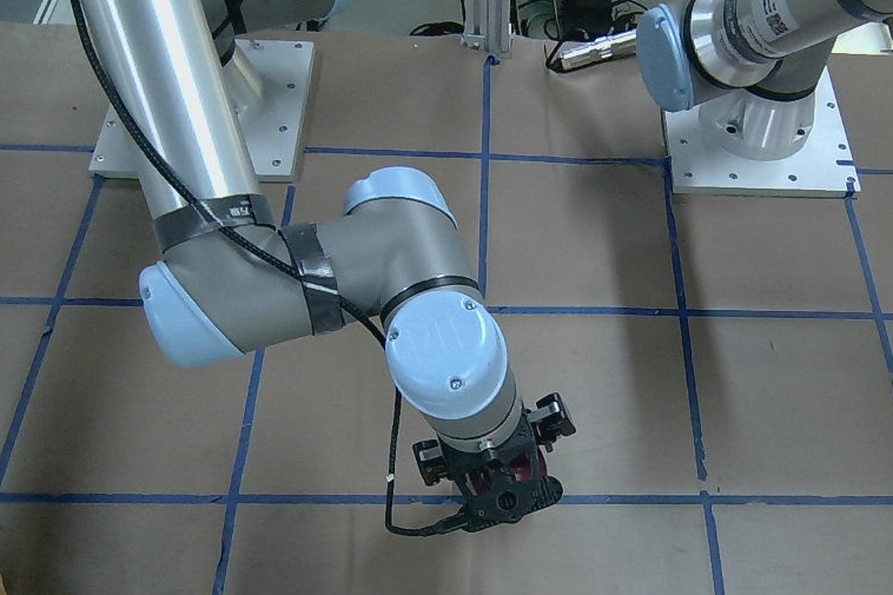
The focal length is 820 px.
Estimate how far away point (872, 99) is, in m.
1.177
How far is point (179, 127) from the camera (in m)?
0.539
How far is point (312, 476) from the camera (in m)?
0.859
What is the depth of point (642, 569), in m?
0.827
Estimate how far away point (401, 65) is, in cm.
116.5
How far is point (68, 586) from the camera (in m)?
0.792
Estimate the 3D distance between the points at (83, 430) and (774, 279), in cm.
80.4
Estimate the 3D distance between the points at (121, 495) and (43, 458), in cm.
9.8
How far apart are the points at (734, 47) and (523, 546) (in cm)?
55.2
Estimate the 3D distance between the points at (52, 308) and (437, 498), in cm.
50.8
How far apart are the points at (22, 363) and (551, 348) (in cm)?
58.6
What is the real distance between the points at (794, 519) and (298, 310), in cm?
55.7
